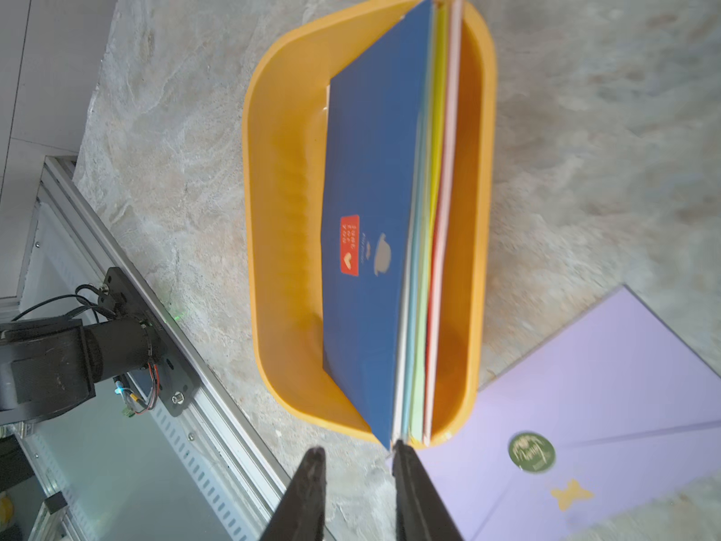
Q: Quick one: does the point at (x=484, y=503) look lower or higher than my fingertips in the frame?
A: The point at (x=484, y=503) is lower in the frame.
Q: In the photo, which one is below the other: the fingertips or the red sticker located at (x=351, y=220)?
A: In the photo, the fingertips are below the red sticker located at (x=351, y=220).
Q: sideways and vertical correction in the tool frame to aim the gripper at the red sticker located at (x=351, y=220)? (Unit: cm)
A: Shift 0.7 cm left and 3.0 cm up.
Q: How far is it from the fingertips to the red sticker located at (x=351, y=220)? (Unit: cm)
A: Looks like 15.2 cm.
